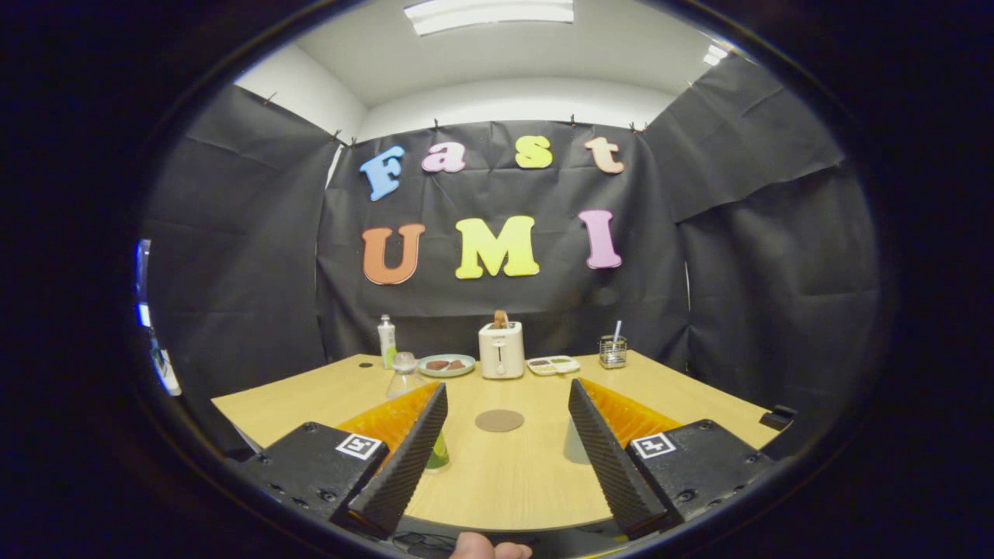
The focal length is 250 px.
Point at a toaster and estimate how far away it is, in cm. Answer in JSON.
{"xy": [502, 346], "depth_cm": 69.6}
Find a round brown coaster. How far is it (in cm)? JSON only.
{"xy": [498, 420], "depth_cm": 43.1}
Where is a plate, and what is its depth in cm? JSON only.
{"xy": [450, 358], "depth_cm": 88.6}
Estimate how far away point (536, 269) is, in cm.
100.9
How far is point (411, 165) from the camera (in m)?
1.089
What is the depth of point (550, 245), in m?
1.017
